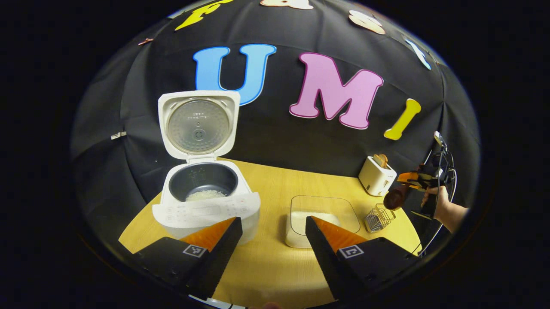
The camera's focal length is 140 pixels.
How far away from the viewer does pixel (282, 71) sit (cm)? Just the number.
39.2
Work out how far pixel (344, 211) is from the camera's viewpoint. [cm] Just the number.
40.0
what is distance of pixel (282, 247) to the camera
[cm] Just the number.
31.8
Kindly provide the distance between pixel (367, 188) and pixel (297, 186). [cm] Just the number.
39.6
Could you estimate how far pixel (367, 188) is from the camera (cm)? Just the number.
61.1
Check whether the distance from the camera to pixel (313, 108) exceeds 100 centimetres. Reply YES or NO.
NO
